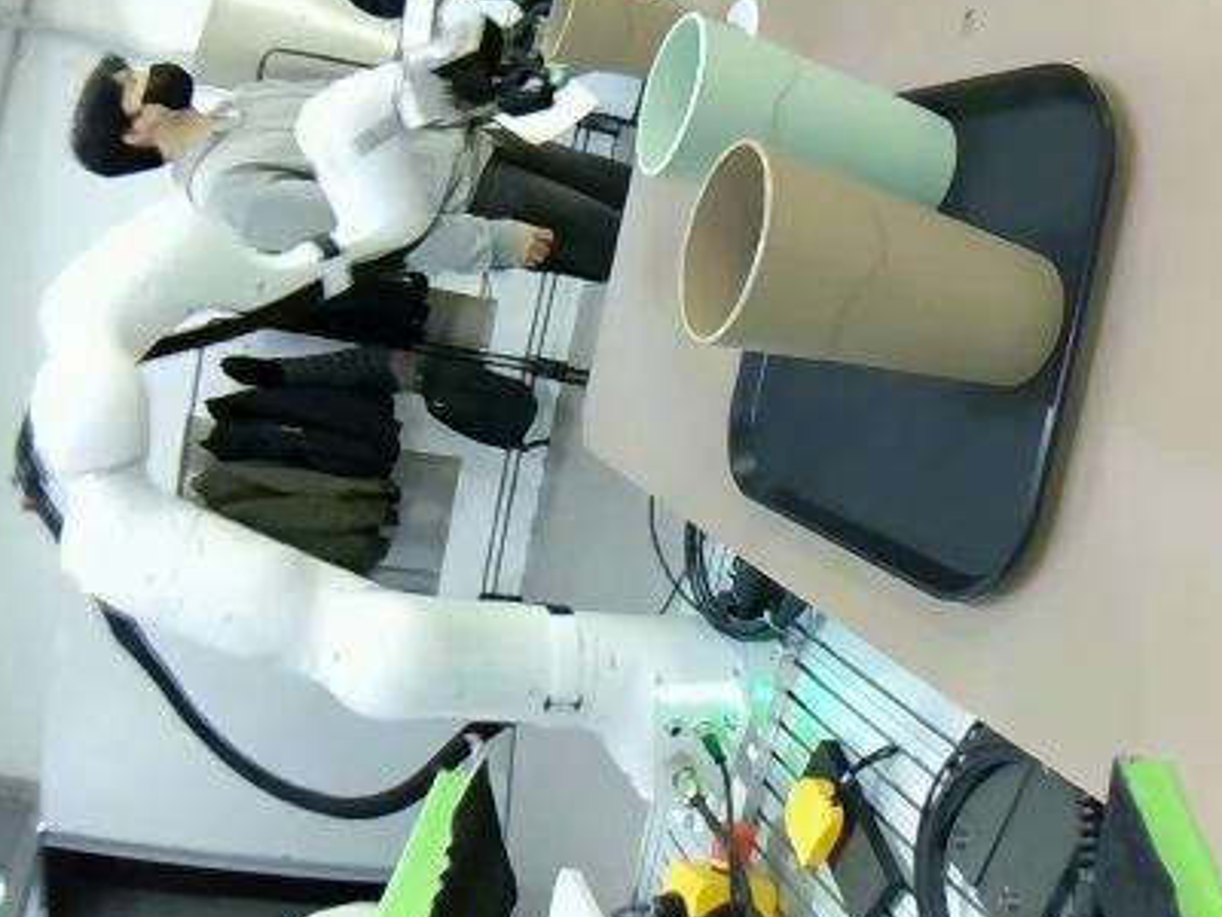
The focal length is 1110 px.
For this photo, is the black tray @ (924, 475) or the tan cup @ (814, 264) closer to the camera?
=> tan cup
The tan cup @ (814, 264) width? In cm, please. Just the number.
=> 7.3
